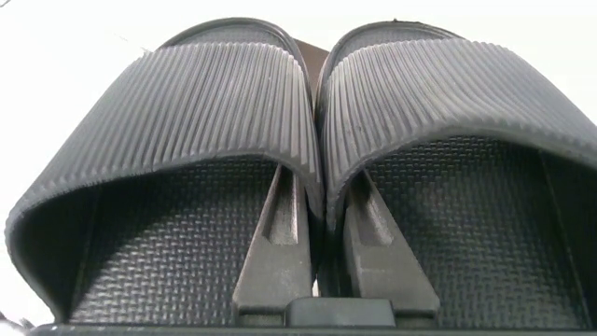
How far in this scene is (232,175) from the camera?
0.335ft

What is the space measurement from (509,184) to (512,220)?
1.2cm

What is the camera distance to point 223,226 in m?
0.09

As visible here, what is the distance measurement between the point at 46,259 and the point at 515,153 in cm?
14.1

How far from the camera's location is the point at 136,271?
0.288ft

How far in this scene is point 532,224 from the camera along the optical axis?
0.09 meters

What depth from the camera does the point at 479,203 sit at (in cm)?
9.5

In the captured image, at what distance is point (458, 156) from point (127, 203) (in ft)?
0.35

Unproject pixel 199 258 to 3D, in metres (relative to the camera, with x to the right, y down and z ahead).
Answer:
(-0.028, 0.027, 0.088)

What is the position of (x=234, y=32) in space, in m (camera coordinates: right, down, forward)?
(-0.025, -0.055, 0.125)

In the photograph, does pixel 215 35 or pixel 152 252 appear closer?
pixel 152 252

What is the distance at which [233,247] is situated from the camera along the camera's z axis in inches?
3.53

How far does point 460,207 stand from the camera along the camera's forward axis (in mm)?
94

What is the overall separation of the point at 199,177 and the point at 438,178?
7.8 centimetres

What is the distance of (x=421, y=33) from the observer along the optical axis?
0.417ft

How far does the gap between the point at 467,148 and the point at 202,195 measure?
0.292 feet

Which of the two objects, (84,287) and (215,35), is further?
(215,35)

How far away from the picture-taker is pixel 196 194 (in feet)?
0.32

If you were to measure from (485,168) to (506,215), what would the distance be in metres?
0.02

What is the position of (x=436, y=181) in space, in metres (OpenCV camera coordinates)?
(0.045, 0.005, 0.097)
